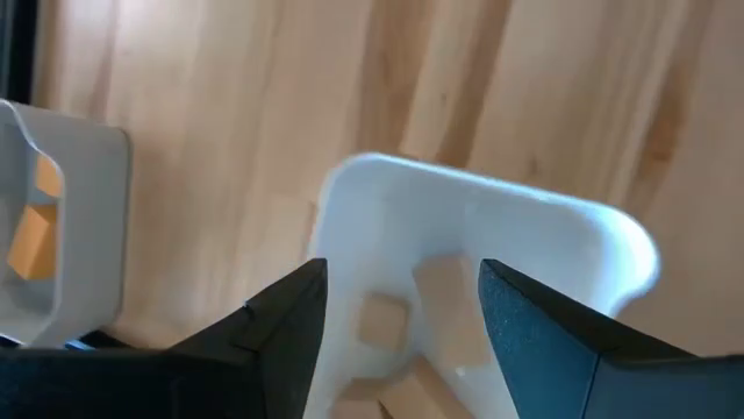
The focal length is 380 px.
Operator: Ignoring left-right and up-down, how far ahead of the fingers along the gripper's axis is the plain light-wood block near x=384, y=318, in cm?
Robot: Something like 12 centimetres.
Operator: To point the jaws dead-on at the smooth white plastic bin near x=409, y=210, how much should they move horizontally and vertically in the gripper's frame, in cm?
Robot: Move the gripper 1 centimetre to the right and 3 centimetres down.
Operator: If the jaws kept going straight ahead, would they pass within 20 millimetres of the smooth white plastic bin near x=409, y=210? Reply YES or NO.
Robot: NO
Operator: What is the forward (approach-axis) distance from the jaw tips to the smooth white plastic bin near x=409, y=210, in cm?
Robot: Approx. 14 centimetres.
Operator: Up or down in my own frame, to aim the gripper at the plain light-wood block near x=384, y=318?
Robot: To aim directly at the plain light-wood block near x=384, y=318, the end effector must shift, in its own frame, down.
